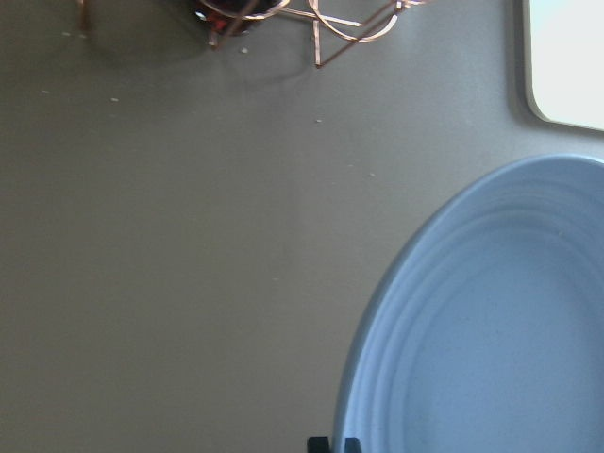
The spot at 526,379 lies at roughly 8.3 in from the camera.
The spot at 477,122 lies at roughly 18.1 in from the camera.
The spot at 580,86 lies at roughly 21.3 in from the camera.
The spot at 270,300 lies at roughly 13.6 in from the camera.
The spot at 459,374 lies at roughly 8.0 in from the camera.
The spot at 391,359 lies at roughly 7.5 in from the camera.
